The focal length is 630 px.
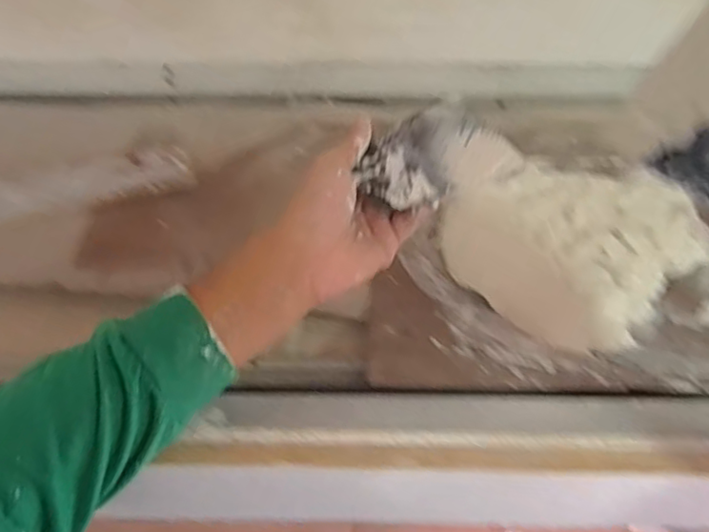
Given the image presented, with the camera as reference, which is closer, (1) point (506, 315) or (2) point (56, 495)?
(2) point (56, 495)

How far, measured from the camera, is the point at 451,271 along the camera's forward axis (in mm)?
584

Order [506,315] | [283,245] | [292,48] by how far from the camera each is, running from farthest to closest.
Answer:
1. [292,48]
2. [506,315]
3. [283,245]

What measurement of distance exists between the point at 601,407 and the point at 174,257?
1.286 ft

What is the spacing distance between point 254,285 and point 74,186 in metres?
0.300

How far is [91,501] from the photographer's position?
0.359 metres

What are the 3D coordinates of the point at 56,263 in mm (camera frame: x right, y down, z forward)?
(-266, -2, 574)

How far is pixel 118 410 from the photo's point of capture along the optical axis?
1.171 ft

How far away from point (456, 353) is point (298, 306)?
149 mm

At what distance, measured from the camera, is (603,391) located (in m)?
0.443

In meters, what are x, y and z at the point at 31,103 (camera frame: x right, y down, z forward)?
(-0.402, -0.203, 0.803)

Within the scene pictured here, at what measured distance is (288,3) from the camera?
2.356ft

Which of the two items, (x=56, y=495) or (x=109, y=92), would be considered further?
(x=109, y=92)

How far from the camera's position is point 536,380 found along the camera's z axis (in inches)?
17.80

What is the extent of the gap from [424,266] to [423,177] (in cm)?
17.7

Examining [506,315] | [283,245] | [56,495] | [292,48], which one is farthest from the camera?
[292,48]

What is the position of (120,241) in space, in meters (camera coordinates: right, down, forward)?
(-0.215, -0.022, 0.590)

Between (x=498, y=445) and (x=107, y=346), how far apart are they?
246 mm

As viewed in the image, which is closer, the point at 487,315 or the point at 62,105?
the point at 487,315

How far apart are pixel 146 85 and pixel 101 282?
1.020ft

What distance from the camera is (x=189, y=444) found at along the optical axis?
0.415 m

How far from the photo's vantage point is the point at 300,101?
775 millimetres

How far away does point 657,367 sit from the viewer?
0.465 meters
